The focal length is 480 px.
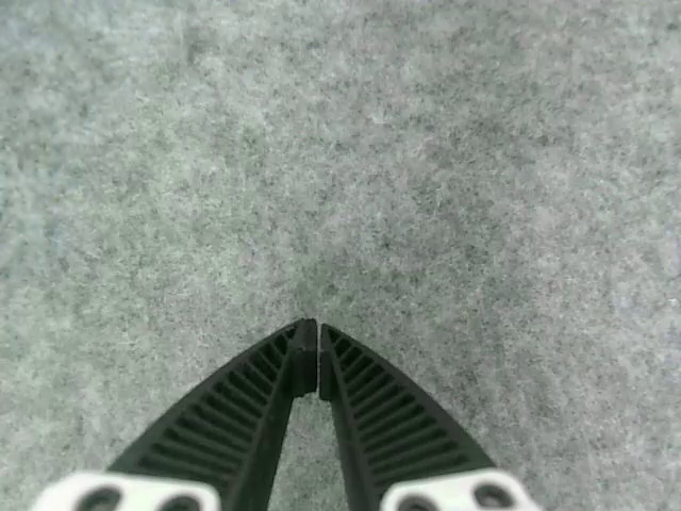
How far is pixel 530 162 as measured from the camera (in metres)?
0.144

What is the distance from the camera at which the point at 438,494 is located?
2.77 inches

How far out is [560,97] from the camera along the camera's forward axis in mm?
146

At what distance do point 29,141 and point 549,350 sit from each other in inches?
6.50

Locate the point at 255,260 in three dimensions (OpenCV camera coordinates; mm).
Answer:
(-28, 1, 140)

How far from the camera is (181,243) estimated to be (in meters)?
0.140

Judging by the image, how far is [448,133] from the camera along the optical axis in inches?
5.69

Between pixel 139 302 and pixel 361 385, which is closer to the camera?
pixel 361 385

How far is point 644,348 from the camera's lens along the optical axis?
0.457ft

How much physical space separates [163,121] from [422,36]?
8.3 centimetres

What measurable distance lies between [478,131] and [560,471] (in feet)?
0.330

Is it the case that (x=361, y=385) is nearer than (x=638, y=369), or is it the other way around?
(x=361, y=385)

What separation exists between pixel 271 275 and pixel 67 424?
71 mm

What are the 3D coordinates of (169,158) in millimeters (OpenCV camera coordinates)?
(-54, -29, 143)

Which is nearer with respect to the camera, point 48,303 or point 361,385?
point 361,385

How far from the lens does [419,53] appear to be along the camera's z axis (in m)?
0.147

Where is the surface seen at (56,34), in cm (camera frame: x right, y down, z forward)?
(-9.0, -6.8, 14.6)

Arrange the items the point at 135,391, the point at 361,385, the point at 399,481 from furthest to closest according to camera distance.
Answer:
the point at 135,391 → the point at 361,385 → the point at 399,481

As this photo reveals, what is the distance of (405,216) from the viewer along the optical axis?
14.2 cm

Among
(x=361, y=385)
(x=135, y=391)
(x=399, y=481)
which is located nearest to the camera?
(x=399, y=481)

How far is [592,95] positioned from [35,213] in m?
0.170

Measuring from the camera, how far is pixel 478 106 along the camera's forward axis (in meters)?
0.145

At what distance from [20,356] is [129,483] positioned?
92 mm
